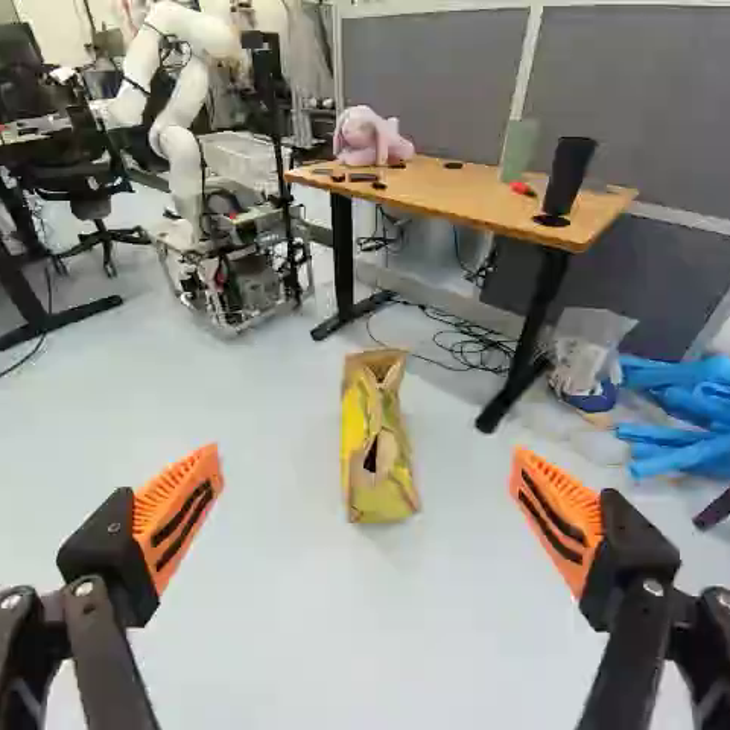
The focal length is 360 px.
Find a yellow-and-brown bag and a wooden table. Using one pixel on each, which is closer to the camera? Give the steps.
Yellow-and-brown bag: pixel (382, 458), depth ≈ 90.0 cm
Wooden table: pixel (466, 192), depth ≈ 110.1 cm
Compare the depths: 90.0 < 110.1
Closer: yellow-and-brown bag
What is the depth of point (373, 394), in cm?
104.1
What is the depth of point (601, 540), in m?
0.117
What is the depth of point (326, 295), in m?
2.046
